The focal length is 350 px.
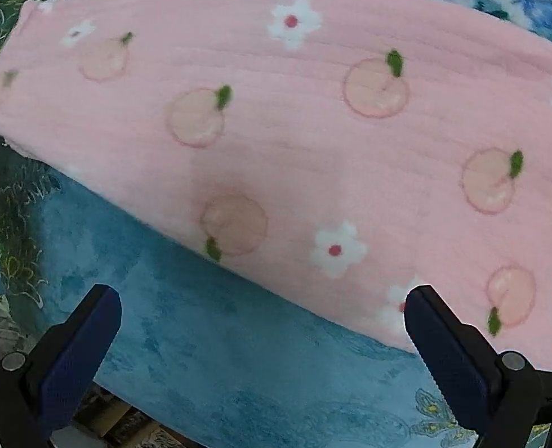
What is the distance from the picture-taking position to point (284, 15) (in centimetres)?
20.9

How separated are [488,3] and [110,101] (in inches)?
12.51

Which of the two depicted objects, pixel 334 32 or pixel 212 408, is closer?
pixel 334 32

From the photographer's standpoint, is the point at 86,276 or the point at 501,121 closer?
the point at 501,121

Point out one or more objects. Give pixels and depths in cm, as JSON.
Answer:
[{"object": "blanket", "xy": [205, 343], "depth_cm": 30.2}, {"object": "pink garment", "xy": [347, 163], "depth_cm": 22.2}]

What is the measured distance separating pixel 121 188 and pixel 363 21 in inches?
9.16

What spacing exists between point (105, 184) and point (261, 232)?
0.148 metres

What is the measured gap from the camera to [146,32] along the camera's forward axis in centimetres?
24.2

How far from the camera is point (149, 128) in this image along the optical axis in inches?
10.13

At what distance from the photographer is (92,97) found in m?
0.263

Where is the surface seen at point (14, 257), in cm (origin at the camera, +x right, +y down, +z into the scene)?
(-35.7, 5.6, 37.4)

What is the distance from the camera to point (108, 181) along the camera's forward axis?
0.275 m

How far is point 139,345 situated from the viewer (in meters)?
0.329

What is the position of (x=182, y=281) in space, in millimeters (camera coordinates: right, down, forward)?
(-81, 52, 294)

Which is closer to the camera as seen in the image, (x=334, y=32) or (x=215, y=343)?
(x=334, y=32)

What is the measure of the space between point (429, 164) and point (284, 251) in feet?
0.381

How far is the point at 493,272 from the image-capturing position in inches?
7.95

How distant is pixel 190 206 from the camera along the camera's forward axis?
25.9cm
